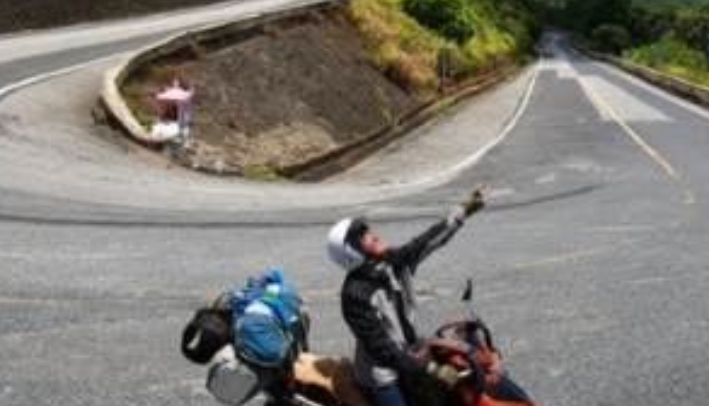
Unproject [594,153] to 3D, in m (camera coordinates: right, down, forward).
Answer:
(6.45, -1.33, 27.31)

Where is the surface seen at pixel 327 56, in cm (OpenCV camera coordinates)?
(-100, -565, 3957)

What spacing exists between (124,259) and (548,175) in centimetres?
1363

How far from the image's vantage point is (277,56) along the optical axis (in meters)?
33.9

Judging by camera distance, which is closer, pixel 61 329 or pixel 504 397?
pixel 504 397

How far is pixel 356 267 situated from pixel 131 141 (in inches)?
635

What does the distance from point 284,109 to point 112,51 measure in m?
6.17

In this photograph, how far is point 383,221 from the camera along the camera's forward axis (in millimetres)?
14510

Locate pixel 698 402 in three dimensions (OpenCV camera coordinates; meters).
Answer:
(2.40, 1.39, 7.06)

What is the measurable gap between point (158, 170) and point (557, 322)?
430 inches

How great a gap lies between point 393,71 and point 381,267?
44.4 meters

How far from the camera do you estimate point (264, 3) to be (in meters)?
59.2

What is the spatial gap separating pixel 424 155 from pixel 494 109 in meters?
17.6

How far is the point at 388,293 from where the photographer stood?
5.17 meters

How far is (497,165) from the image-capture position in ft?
83.2

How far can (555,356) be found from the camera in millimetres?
7998

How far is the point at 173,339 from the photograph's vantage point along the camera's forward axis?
8180 millimetres

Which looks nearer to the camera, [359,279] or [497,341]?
[359,279]

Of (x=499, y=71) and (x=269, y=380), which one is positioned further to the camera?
(x=499, y=71)

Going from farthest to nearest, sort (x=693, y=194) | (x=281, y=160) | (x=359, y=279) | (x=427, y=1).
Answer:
1. (x=427, y=1)
2. (x=281, y=160)
3. (x=693, y=194)
4. (x=359, y=279)

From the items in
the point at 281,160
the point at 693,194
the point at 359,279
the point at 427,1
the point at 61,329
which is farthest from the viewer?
the point at 427,1

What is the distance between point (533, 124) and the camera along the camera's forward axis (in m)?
38.3

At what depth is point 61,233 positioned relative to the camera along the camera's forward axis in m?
12.0
